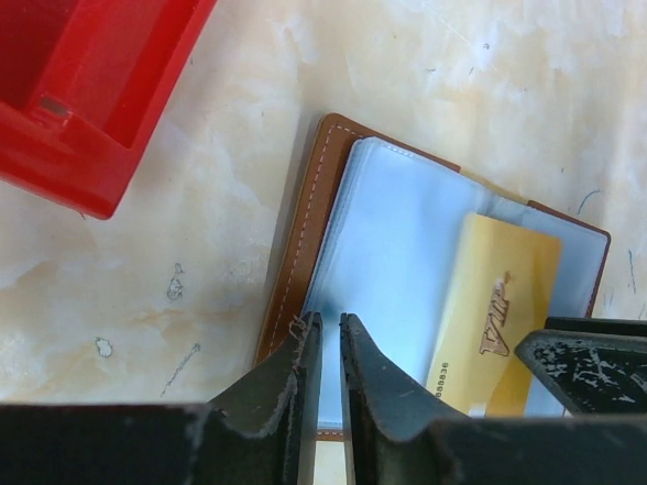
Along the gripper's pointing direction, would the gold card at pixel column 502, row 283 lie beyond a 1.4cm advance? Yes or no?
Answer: yes
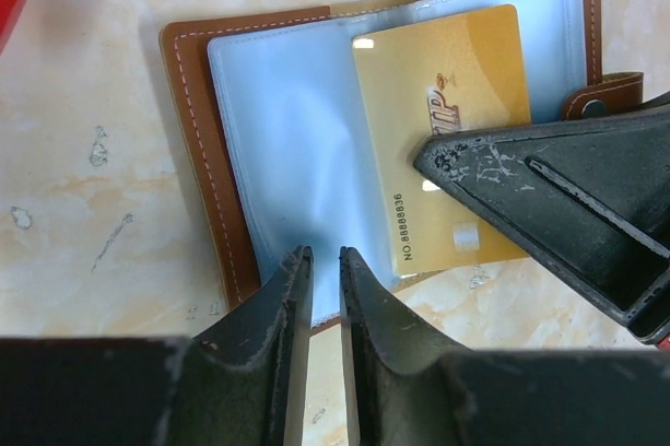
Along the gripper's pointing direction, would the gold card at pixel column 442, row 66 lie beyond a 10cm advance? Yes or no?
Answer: no
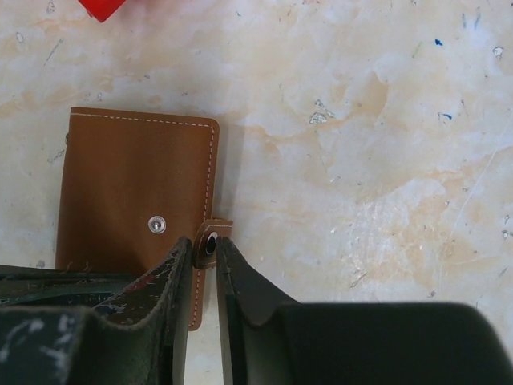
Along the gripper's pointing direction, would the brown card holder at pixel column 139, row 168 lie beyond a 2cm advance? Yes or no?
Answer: yes
